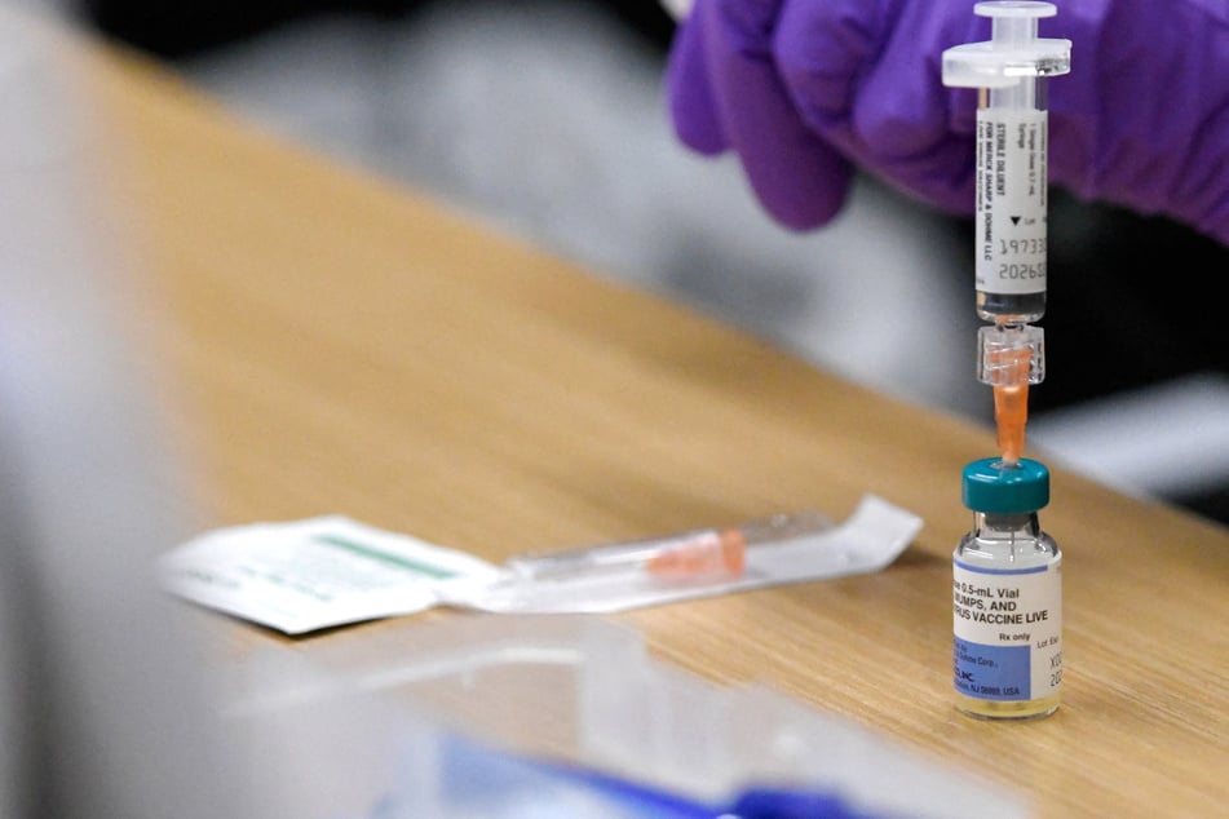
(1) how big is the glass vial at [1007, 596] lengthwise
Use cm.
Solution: 4.0
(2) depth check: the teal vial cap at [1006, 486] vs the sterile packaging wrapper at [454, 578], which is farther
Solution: sterile packaging wrapper
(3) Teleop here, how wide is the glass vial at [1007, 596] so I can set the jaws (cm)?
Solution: 1.7
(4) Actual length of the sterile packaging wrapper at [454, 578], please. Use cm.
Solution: 13.7
